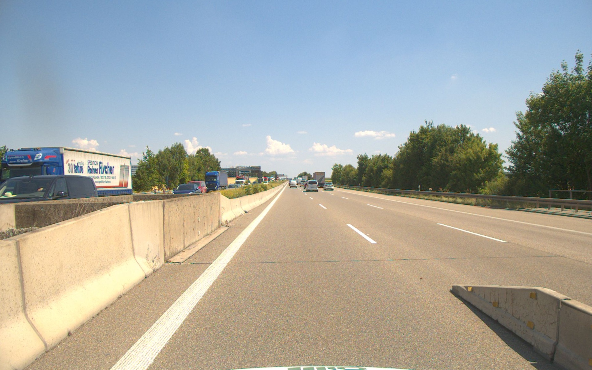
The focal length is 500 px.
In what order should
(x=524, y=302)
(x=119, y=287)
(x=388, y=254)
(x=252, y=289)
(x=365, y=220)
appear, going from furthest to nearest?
(x=365, y=220) → (x=388, y=254) → (x=252, y=289) → (x=119, y=287) → (x=524, y=302)

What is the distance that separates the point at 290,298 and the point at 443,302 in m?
2.02

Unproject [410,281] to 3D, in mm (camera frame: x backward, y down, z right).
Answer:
(-7960, 1519, 1748)

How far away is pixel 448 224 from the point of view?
63.9 feet

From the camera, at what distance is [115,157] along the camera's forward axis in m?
40.6

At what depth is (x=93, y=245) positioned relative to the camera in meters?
6.16

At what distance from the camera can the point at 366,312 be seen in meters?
6.04

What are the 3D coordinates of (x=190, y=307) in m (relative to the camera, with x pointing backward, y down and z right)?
(-6.16, 1.49, -1.36)

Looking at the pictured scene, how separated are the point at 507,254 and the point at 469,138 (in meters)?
43.2

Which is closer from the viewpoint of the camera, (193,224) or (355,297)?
(355,297)

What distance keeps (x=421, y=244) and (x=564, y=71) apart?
24.2m

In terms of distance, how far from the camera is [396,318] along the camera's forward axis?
19.0 feet

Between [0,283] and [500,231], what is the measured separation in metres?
15.4

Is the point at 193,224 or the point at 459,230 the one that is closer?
the point at 193,224

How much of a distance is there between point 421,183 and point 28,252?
2465 inches

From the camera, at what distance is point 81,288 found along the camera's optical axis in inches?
221

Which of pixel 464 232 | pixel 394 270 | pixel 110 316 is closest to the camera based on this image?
pixel 110 316

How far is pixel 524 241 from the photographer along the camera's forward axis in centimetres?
1352

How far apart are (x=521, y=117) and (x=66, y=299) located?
39011 millimetres

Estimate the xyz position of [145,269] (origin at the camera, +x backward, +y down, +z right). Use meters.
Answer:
(-7.99, 1.35, -2.49)

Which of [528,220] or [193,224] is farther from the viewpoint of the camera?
[528,220]

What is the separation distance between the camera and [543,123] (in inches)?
1289

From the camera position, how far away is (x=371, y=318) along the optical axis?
5.76 meters
